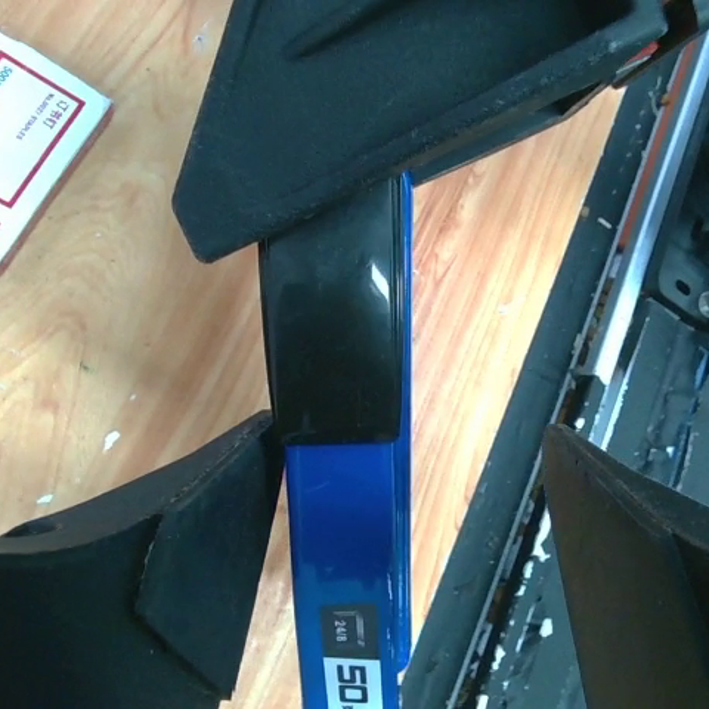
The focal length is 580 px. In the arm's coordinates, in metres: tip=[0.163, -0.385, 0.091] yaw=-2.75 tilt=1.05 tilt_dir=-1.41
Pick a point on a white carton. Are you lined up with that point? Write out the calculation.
White carton: at (15, 118)
Where the gripper would land if lowered vertically: (332, 431)
Gap right in the picture ≈ -0.112 m
Gap up in the picture ≈ 0.094 m
Picture right, in the arm's axes = (cos(yaw), sin(yaw)) = (cos(-2.75), sin(-2.75)) = (-0.924, -0.382)
Picture up, in the arm's axes = (-sin(yaw), cos(yaw)) = (0.382, -0.924)
Move = gap right · picture right + gap up · picture up = -0.112 · (-0.924, -0.382) + 0.094 · (0.382, -0.924) = (0.139, -0.044) m
New position = tip + move = (0.163, -0.385) + (0.139, -0.044) = (0.302, -0.429) m
Distance to move = √(0.139² + (-0.044)²) = 0.146 m
Lined up (within 0.02 m)? 0.146 ≥ 0.02, so no
